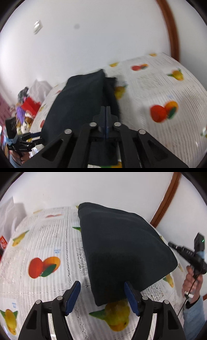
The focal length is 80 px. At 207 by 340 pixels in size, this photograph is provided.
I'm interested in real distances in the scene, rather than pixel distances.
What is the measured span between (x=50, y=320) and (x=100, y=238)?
17.6 cm

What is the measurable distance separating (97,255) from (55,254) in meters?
0.101

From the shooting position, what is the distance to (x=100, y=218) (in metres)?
0.191

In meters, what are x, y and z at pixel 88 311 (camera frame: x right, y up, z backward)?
(-0.025, -0.091, -0.107)

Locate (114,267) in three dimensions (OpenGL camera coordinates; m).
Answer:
(0.017, -0.019, -0.128)

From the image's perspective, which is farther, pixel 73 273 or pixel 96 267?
pixel 73 273

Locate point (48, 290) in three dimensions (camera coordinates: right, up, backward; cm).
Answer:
(-9.9, -6.0, -10.7)

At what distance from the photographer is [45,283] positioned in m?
0.113

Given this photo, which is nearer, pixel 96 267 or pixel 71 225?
pixel 96 267

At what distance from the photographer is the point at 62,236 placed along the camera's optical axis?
0.193 m

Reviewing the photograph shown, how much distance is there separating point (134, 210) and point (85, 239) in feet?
1.767

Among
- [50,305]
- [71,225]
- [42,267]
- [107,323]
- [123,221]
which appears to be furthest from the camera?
[71,225]

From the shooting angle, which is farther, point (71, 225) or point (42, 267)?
point (71, 225)

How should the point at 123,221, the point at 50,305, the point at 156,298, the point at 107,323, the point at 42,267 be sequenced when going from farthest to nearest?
the point at 123,221
the point at 156,298
the point at 42,267
the point at 107,323
the point at 50,305

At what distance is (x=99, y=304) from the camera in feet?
0.361

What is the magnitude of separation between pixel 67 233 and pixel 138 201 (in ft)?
1.749

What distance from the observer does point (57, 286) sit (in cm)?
11.8

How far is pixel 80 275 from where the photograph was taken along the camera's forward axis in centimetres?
14.5

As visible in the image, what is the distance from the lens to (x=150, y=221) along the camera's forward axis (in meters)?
0.627

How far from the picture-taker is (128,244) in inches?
6.29

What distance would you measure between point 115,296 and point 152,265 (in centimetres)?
10.6

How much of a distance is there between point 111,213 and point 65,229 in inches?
5.93

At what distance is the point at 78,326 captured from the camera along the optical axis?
8.4cm
